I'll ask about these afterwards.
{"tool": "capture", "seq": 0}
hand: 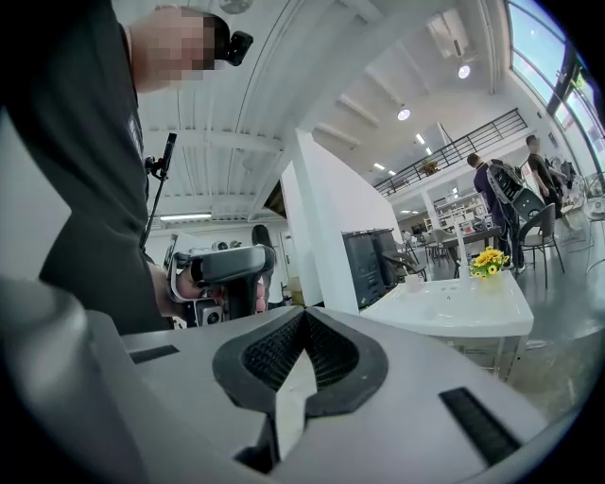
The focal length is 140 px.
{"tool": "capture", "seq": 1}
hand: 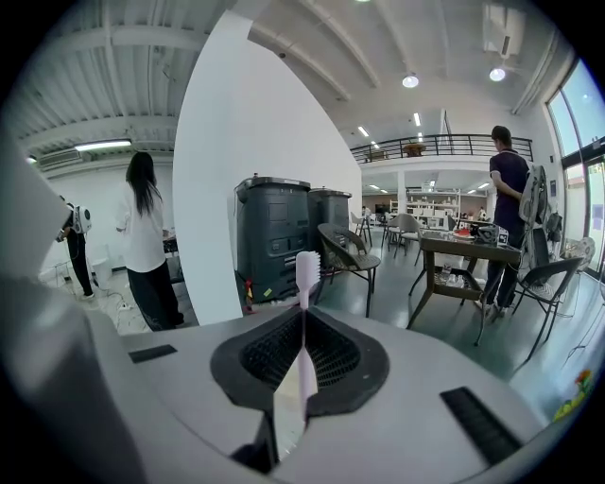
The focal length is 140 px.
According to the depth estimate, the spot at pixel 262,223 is 0.96 m from the camera.
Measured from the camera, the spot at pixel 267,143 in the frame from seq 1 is 1.50 m away.
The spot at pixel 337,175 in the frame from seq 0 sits 3.05 m from the camera.
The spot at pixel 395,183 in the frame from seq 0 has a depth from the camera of 5.74 m.
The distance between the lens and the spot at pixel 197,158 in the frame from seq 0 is 1.72 m.
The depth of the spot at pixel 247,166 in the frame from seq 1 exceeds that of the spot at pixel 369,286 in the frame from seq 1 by 0.42 m.
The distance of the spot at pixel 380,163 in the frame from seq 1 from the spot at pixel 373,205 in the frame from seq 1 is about 2.97 m.
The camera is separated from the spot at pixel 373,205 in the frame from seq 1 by 7.29 m.
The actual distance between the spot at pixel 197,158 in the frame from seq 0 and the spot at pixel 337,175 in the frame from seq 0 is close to 2.74 m.
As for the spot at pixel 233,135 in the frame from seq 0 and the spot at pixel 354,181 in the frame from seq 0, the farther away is the spot at pixel 354,181 in the frame from seq 0.
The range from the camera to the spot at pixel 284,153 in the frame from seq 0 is 1.87 m.
